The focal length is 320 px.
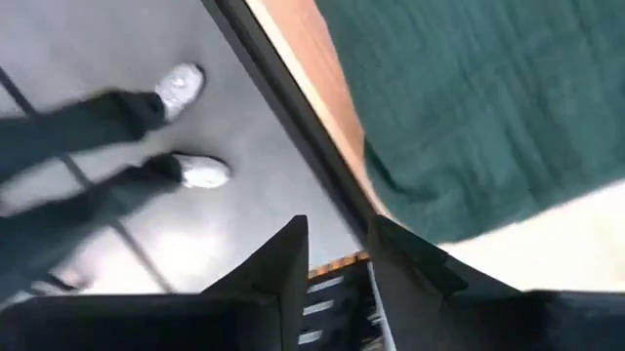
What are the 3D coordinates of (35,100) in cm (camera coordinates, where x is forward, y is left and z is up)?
(127.2, 112.5, 30.6)

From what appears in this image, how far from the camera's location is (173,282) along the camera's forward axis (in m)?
1.394

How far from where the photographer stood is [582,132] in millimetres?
125

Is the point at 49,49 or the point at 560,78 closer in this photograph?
the point at 560,78

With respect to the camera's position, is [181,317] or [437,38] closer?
[181,317]

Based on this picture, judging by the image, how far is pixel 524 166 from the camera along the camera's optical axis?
13.7 cm

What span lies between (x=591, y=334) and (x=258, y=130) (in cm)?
100.1

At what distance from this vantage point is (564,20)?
0.372 ft

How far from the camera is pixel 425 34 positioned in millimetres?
132

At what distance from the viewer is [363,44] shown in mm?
141

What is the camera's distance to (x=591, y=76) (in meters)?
0.118

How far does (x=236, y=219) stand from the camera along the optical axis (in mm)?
1148

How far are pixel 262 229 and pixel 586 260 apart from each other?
1037 millimetres

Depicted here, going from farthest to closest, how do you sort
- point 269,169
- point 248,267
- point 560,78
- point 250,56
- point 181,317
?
point 269,169
point 250,56
point 560,78
point 248,267
point 181,317

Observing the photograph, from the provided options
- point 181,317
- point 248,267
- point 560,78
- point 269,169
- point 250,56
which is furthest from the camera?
point 269,169

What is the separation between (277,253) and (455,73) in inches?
4.30

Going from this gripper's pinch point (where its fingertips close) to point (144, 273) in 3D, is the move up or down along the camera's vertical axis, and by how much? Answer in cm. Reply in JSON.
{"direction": "down", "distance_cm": 43.0}

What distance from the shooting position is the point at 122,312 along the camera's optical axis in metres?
0.033

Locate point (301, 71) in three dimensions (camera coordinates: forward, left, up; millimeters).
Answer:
(155, 5, 51)

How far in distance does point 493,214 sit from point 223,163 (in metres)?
1.017

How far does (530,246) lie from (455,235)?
3.4 cm

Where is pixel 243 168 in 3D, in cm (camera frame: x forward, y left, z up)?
(106.6, 23.2, 2.7)

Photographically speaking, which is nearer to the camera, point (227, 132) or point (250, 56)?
point (250, 56)

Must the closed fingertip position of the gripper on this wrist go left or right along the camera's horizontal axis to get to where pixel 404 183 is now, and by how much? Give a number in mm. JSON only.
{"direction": "right", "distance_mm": 34}

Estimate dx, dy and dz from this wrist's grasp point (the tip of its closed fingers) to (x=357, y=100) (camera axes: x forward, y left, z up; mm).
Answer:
(41, -11, 54)

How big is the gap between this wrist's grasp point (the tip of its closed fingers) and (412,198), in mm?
58

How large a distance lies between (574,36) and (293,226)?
12.3 cm
